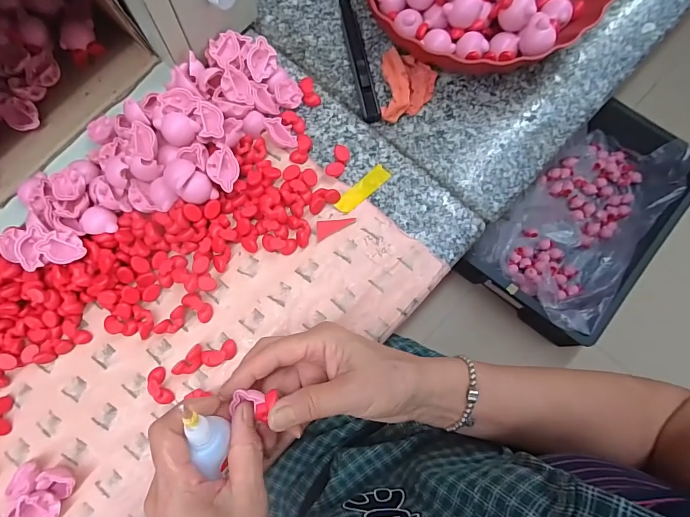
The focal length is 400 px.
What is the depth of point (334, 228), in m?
0.37
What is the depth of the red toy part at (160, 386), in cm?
34.5
